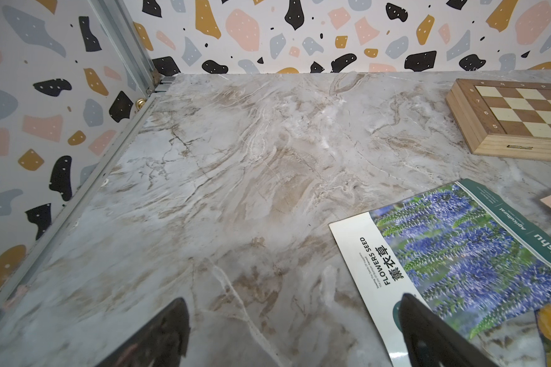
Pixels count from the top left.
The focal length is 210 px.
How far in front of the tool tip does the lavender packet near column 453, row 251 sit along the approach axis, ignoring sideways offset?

approx. 79 mm

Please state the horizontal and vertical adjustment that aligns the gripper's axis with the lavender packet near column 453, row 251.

right 139 mm and down 43 mm

